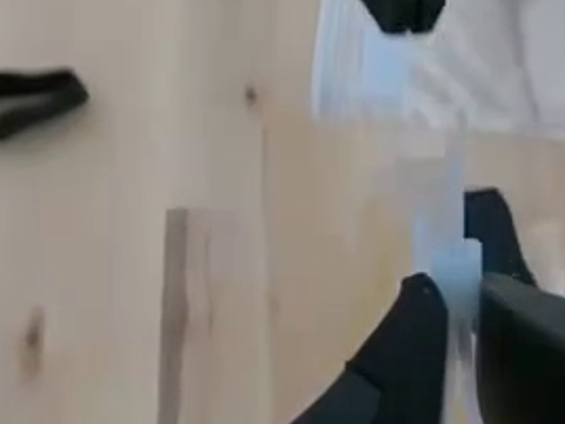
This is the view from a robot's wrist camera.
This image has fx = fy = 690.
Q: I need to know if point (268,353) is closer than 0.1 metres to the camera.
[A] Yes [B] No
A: [B]
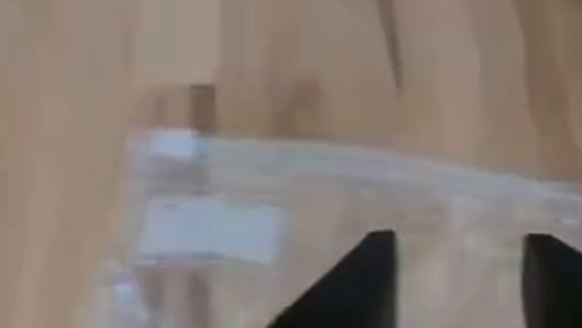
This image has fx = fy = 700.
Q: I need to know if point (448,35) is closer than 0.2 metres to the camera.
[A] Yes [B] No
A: [B]
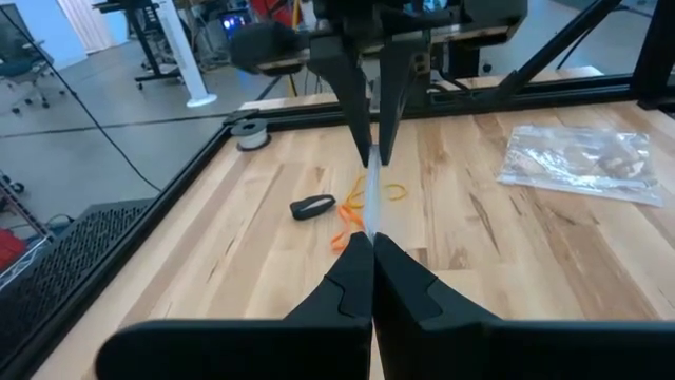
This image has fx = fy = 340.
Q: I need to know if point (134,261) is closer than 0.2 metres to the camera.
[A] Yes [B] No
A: [B]
